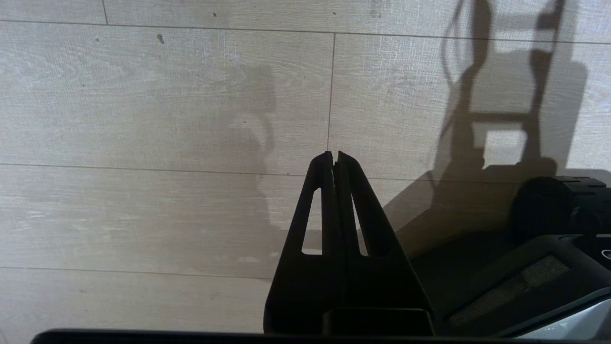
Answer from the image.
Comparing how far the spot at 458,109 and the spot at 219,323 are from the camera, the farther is the spot at 219,323.
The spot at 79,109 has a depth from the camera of 17.0 inches.
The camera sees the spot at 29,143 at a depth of 17.9 inches.
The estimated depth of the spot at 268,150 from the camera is 17.7 inches.
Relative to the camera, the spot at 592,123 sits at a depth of 16.8 inches.
